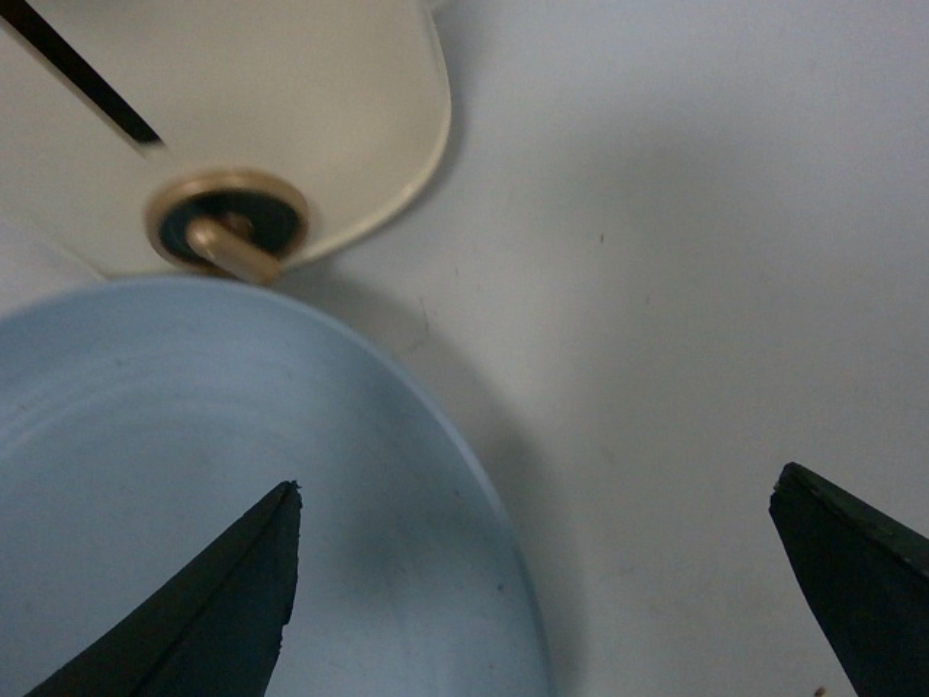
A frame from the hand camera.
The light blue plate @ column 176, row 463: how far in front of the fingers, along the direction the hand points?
Approximately 5.6 cm.
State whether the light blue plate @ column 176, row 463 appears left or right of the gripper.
Left.
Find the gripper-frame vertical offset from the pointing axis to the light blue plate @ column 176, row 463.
Down: 4.4 cm.
